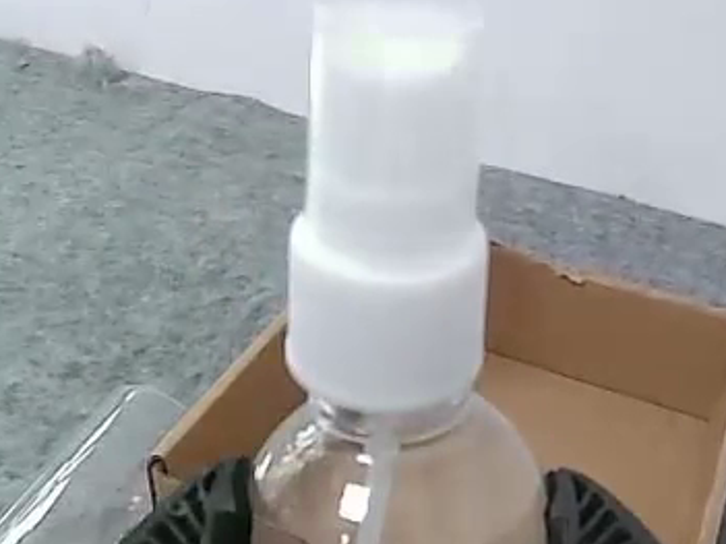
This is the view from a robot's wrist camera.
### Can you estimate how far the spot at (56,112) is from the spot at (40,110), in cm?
1 cm or so.

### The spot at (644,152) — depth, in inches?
It's roughly 19 in from the lens.

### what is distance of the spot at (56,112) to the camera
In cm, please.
57 cm.

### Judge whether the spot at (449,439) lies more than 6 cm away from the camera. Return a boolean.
true

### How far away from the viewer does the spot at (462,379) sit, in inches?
I'd estimate 4 in.

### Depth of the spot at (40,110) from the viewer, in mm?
The depth is 573 mm.

